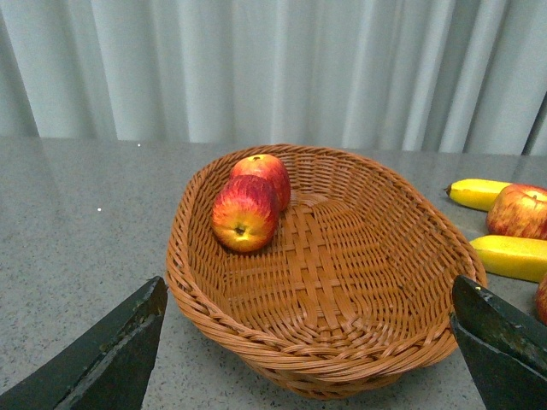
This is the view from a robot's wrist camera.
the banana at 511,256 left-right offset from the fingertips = 8.7 inches to the right
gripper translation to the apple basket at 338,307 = 1.7 inches to the right / 5.3 inches down / 4.7 inches forward
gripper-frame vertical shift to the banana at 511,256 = 5.3 inches down
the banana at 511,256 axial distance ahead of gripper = 7.2 inches
